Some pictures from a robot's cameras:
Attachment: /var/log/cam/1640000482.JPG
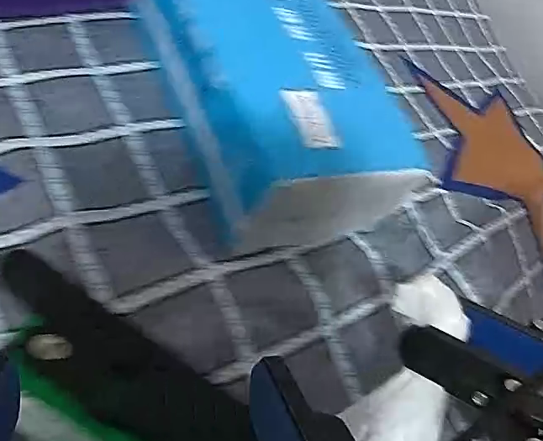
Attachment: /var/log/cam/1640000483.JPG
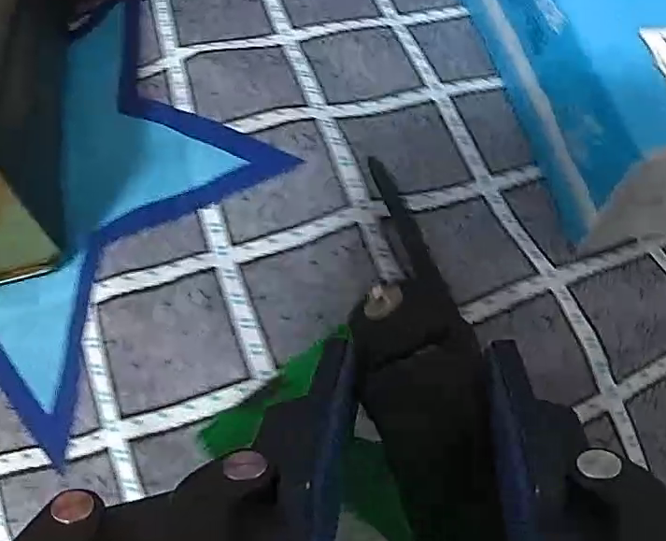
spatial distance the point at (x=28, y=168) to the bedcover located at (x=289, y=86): 90 mm.
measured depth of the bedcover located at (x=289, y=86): 184 mm.
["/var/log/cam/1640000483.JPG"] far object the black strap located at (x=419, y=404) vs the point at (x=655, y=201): The point at (x=655, y=201).
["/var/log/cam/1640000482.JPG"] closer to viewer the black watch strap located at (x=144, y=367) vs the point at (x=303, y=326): The black watch strap located at (x=144, y=367).
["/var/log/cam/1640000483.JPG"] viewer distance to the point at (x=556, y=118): 155 mm.
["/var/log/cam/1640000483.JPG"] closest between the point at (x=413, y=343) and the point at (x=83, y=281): The point at (x=413, y=343).
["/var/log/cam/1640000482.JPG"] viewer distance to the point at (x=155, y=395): 159 mm.
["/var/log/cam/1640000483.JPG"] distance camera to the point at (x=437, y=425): 110 mm.
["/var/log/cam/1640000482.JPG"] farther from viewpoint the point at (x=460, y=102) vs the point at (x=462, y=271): The point at (x=460, y=102).
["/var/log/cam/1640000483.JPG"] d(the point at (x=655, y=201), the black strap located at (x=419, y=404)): 89 mm.
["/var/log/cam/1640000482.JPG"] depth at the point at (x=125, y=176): 209 mm.
